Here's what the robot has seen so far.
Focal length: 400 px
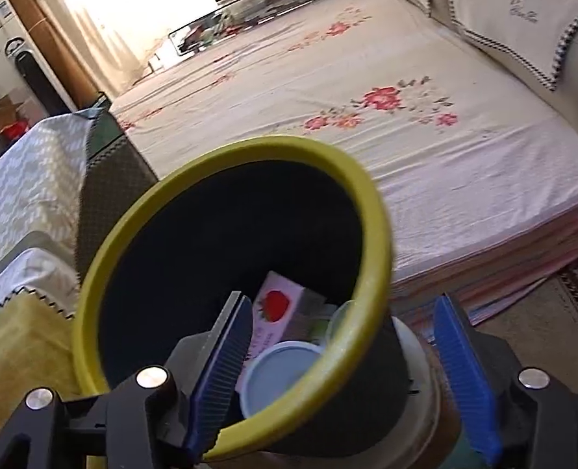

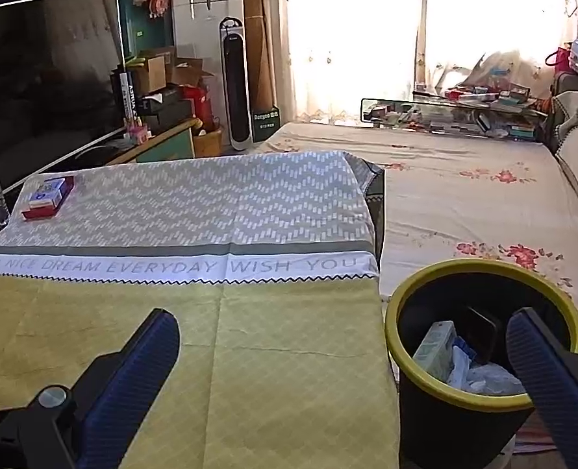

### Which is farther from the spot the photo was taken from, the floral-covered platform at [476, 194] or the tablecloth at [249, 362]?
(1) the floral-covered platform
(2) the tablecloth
(1) the floral-covered platform

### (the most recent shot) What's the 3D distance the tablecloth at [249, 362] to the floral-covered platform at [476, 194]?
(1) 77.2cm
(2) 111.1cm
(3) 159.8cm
(3) 159.8cm

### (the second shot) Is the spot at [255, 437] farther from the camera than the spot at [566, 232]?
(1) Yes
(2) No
(2) No

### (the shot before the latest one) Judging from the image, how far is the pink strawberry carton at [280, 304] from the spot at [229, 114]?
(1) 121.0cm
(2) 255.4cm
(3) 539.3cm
(1) 121.0cm

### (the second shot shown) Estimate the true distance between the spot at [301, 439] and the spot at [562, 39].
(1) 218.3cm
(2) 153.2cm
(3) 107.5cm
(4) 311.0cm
(4) 311.0cm

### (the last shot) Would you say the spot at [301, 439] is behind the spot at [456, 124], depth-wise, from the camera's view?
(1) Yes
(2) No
(2) No

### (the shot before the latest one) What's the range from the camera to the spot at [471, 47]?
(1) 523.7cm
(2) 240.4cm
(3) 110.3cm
(3) 110.3cm

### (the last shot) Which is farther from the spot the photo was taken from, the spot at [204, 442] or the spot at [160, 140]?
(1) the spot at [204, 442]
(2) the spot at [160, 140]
(2) the spot at [160, 140]

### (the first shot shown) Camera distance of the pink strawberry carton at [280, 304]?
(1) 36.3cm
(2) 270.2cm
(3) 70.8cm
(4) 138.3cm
(1) 36.3cm

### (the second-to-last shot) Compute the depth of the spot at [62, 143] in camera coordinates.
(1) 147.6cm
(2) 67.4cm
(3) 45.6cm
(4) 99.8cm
(3) 45.6cm

